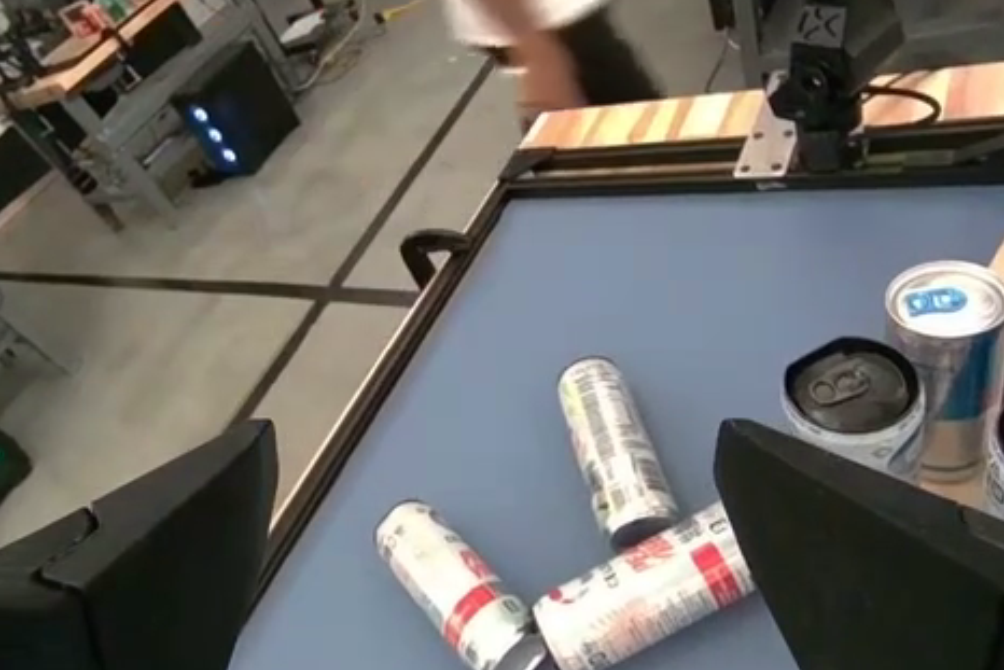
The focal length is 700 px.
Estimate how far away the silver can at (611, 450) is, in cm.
51.8
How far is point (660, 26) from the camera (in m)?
2.472
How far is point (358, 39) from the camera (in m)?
3.937
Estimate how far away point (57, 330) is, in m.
3.084
